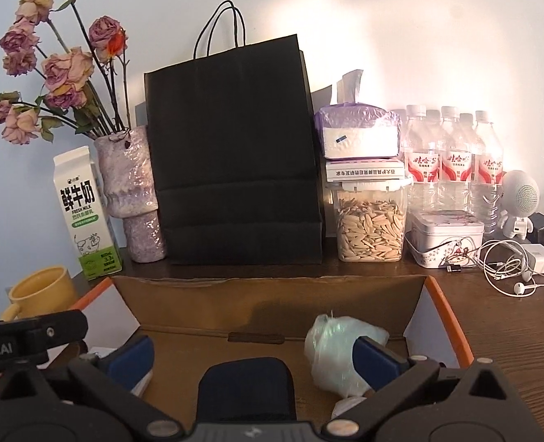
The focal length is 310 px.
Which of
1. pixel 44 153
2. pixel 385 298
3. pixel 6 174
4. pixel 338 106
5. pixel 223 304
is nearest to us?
pixel 385 298

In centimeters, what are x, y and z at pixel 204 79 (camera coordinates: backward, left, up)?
(-41.1, 9.5, 21.2)

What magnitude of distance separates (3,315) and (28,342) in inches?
10.17

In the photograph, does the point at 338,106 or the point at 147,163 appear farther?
the point at 147,163

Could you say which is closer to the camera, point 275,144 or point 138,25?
point 275,144

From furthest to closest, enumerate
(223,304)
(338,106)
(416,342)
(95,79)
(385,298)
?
(95,79) > (338,106) > (223,304) > (385,298) > (416,342)

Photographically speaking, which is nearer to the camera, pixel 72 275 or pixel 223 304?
pixel 223 304

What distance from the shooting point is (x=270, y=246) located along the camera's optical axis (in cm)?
45.2

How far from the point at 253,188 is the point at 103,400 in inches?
15.36

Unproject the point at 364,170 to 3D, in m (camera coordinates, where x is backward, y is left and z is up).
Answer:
(-0.357, -0.112, 0.063)

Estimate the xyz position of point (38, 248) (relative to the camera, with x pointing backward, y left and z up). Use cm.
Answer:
(-74.0, 71.6, -5.6)

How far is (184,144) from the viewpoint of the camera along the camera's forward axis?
44.2cm

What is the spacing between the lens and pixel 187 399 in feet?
0.716

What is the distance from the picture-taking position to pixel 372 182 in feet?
1.229

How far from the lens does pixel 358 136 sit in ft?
1.187

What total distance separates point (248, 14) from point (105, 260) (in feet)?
1.654

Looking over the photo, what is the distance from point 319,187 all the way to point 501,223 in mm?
348

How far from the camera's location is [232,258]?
47.1cm

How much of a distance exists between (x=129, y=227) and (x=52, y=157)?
14.60 inches

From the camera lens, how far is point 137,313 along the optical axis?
314 millimetres

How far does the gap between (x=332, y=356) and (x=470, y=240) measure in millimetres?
307

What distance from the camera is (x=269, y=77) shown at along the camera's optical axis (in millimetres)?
382

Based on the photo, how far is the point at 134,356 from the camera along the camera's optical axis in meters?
0.099
